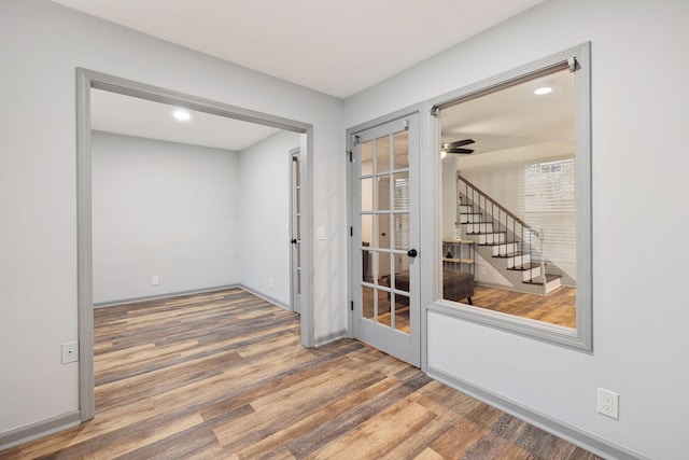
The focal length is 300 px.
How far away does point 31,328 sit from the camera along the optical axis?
1739 millimetres

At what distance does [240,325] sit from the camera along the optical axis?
3664 millimetres

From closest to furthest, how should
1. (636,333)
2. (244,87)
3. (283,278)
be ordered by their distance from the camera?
1. (636,333)
2. (244,87)
3. (283,278)

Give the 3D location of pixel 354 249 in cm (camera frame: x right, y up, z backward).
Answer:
(11, -20, -315)

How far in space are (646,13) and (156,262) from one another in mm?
5930

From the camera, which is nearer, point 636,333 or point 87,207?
point 636,333

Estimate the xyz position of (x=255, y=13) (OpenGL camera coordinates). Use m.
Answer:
(-0.57, 1.38, -1.91)

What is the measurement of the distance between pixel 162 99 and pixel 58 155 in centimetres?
75

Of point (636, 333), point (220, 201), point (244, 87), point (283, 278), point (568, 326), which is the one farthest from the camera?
point (220, 201)

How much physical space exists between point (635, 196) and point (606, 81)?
624 millimetres

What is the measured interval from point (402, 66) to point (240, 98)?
1.41 m

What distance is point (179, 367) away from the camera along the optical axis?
8.63 ft

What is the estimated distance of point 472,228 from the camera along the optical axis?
159 inches

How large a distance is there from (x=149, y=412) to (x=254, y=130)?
3569 mm

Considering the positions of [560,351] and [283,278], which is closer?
[560,351]

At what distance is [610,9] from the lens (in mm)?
1557

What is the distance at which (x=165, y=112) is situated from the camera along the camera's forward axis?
3648 millimetres

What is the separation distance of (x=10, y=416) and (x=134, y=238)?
3464 millimetres

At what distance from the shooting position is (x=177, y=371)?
257cm

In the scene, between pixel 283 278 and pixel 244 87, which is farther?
pixel 283 278

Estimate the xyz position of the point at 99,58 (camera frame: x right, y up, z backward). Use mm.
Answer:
(-1592, 1113, -1941)

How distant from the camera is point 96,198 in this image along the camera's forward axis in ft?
14.3

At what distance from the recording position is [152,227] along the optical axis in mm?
4848
